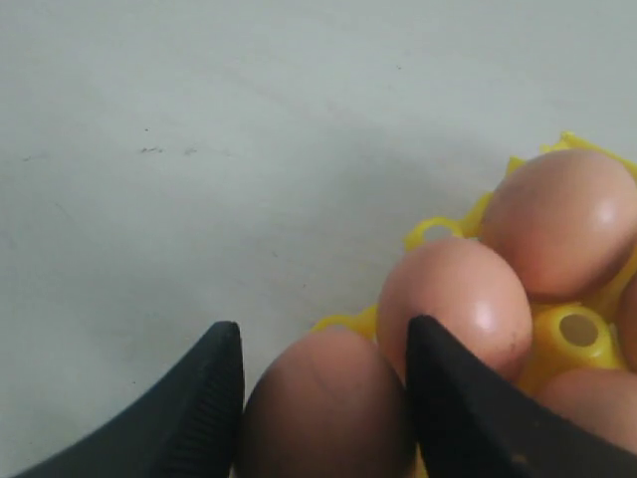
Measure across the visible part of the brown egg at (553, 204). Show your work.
Actual size ≈ 3.8 cm
Endpoints: (520, 166), (614, 274)
Size in pixels = √((614 - 520)² + (274 - 166)²) = 143 px
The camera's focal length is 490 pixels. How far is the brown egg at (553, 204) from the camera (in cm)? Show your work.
Depth = focal length × actual size / size in pixels = 490 × 3.8 / 143 = 13.0 cm
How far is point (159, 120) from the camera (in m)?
0.283
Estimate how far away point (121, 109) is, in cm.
29.4
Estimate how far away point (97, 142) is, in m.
0.282
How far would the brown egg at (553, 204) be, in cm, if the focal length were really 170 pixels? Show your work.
Depth = focal length × actual size / size in pixels = 170 × 3.8 / 143 = 4.5 cm
